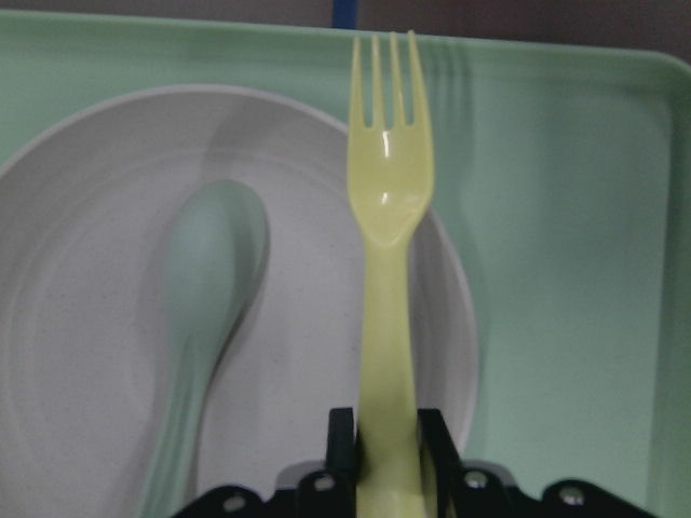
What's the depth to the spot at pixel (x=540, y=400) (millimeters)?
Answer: 205 millimeters
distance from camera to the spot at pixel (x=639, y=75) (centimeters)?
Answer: 20.6 centimeters
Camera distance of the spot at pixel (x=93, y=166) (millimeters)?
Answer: 183 millimeters
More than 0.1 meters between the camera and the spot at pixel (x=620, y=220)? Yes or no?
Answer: yes
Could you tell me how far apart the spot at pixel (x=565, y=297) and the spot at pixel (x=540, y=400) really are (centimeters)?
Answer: 4.4 centimeters
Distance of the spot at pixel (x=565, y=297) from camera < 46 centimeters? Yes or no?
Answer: yes
